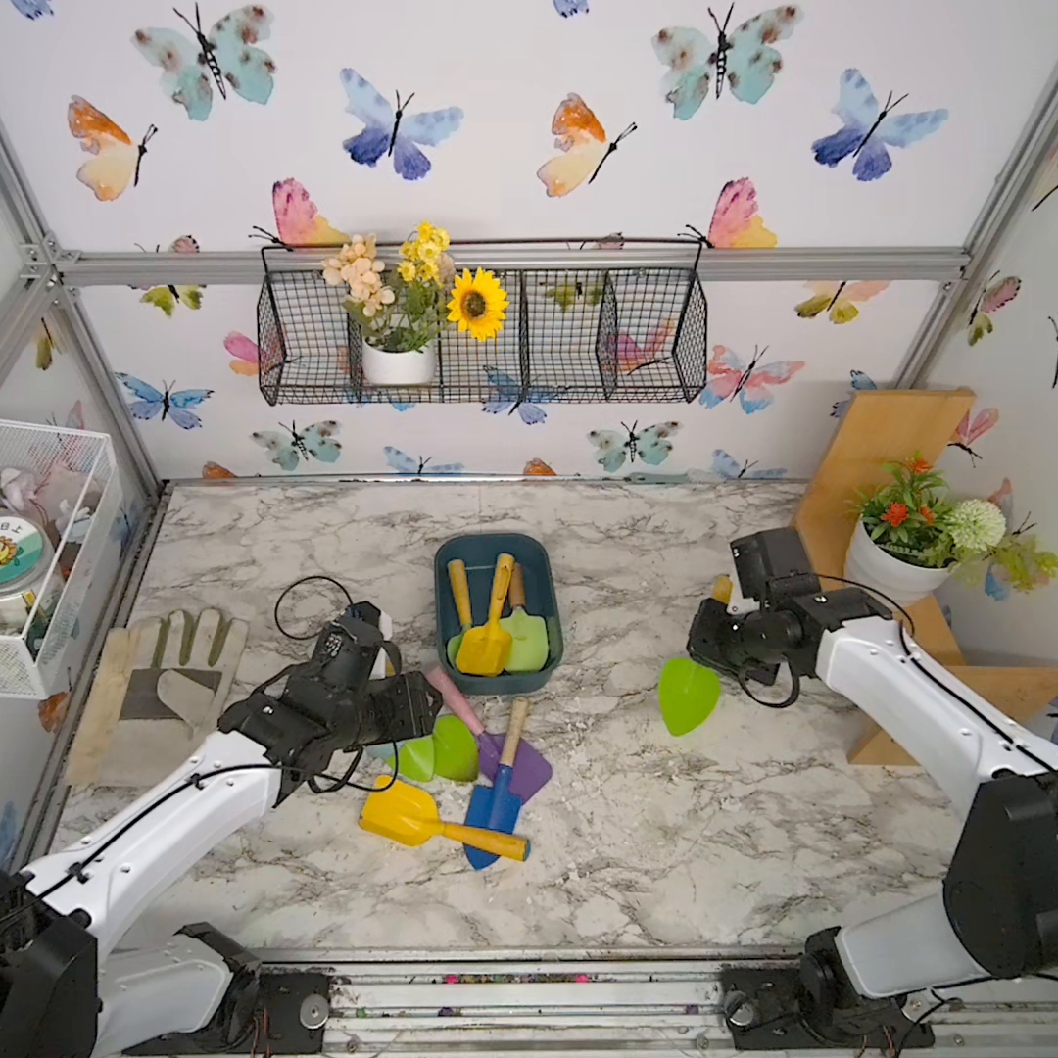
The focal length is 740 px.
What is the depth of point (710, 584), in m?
1.108
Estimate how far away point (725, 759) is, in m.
0.930
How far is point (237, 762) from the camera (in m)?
0.546
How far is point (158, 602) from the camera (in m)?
1.087
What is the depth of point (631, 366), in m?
1.128
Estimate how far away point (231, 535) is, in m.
1.172
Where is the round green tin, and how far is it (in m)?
(6, 553), 0.668 m
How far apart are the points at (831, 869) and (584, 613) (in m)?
0.434
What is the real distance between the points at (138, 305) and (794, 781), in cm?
106.5
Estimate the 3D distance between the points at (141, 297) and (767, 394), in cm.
92.1
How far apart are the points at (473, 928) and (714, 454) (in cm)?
82.8
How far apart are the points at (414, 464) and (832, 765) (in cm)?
76.9
